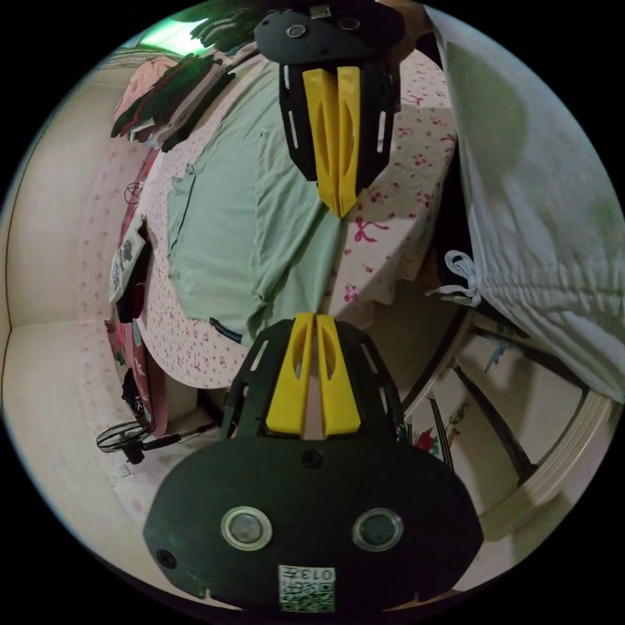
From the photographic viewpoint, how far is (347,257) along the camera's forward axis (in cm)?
18.6

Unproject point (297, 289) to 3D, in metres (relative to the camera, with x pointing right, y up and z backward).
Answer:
(-0.021, 0.032, -0.204)

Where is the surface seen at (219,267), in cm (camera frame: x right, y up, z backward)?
(-16.0, 8.3, -27.1)

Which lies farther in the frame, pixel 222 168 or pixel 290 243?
pixel 222 168

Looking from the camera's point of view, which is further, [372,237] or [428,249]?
[428,249]

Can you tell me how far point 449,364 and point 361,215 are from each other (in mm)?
660

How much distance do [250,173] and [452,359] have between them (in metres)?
0.796

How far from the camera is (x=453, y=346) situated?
570 mm

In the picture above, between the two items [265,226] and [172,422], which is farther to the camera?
[172,422]

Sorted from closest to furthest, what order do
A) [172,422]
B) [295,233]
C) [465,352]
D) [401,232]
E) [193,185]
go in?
[401,232] → [295,233] → [193,185] → [465,352] → [172,422]

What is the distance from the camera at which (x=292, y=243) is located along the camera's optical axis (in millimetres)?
197

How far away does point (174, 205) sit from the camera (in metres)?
0.368

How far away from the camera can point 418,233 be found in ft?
0.569

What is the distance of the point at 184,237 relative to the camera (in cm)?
32.6

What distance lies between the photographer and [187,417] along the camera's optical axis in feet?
5.041

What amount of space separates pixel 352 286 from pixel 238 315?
172 mm

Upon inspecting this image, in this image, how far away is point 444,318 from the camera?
77.9 cm

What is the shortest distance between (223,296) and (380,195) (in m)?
0.261

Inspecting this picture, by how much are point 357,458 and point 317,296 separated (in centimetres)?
16.5

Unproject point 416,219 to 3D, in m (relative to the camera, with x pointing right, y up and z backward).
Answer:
(0.101, 0.099, -0.152)

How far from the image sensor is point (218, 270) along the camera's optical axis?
272mm

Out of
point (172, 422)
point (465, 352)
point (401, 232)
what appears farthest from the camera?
point (172, 422)

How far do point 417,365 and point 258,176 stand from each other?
1.009m
